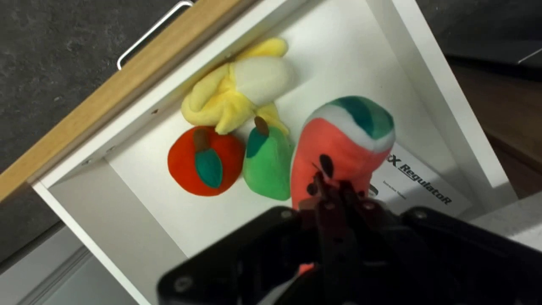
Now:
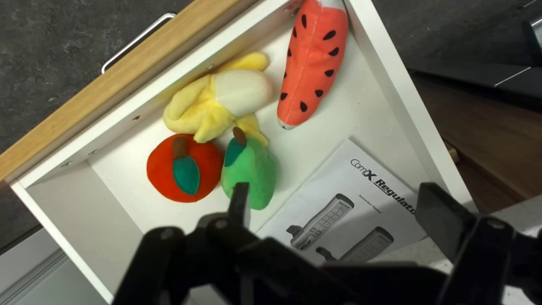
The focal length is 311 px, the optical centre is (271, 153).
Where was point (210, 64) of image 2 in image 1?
[229, 52]
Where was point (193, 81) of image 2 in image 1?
[212, 70]
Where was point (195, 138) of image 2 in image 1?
[217, 129]
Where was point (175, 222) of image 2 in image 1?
[197, 216]
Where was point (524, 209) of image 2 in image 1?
out of view
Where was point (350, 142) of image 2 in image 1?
hidden
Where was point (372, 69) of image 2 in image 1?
[396, 50]
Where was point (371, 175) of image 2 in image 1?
[395, 160]
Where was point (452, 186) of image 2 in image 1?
[488, 167]
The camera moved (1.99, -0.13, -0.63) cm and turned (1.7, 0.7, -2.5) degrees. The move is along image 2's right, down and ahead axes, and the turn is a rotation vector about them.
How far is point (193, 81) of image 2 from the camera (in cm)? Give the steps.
Match in image 1: (212, 70)
Lens distortion: small
Without the rotation = (212, 70) rotated by (-1.7, -0.7, 2.5) degrees = (212, 77)
Disparity in x = 212 - 193 = 19 px
Pixels from centre = 212 - 271 = -59 px
Depth = (focal length * move right - pixels from centre * move ahead) / disparity = (311 * 1.99 - (-59) * (-0.63)) / 19 = (618.89 - 37.17) / 19 = 581.72 / 19 = 30.6 cm
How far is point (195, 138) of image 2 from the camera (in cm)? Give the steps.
Match in image 1: (217, 129)
Lens distortion: small
Without the rotation = (217, 129) rotated by (-1.7, -0.7, 2.5) degrees = (214, 136)
Disparity in x = 214 - 195 = 19 px
Pixels from centre = 214 - 271 = -57 px
Depth = (focal length * move right - pixels from centre * move ahead) / disparity = (311 * 1.99 - (-57) * (-0.63)) / 19 = (618.89 - 35.91) / 19 = 582.98 / 19 = 30.7 cm
